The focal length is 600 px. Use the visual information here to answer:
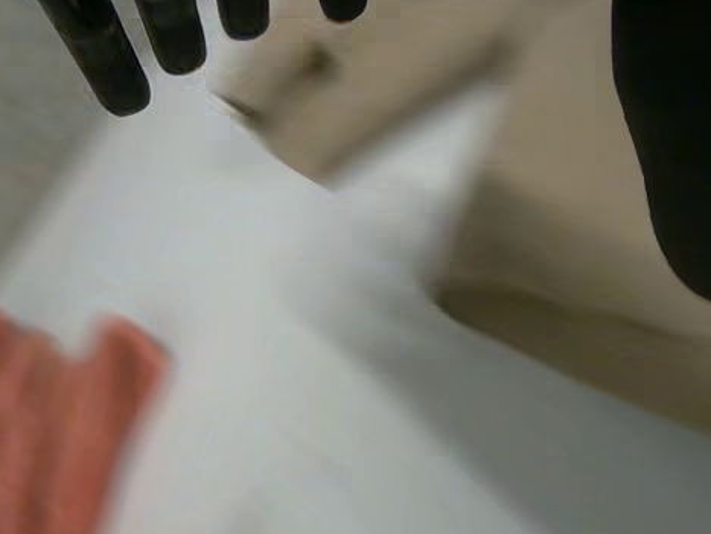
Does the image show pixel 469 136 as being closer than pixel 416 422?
No

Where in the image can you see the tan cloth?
(596, 222)

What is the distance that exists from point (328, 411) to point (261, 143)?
232mm

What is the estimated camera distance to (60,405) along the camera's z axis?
38.7 centimetres

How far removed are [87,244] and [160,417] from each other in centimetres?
27.9

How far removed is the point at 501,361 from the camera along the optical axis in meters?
0.240

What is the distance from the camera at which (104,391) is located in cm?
35.2

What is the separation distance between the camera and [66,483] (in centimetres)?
34.5

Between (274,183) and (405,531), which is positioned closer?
(405,531)

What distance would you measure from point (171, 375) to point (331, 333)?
129 mm

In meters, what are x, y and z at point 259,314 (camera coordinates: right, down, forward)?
(-0.055, 0.027, 0.347)

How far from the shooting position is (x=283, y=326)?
1.075 ft

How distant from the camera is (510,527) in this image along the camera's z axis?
0.687 feet

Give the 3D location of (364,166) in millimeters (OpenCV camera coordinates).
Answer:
(5, -59, 350)

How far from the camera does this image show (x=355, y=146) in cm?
36.2

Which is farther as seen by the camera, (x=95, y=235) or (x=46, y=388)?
(x=95, y=235)

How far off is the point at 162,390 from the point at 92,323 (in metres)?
0.152

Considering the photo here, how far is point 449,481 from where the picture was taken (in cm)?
22.8
